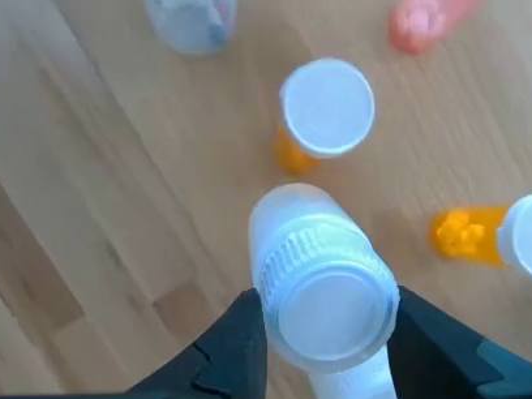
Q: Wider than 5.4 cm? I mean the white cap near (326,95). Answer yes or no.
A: no
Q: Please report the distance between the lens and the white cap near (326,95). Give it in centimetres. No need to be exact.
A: 12 cm
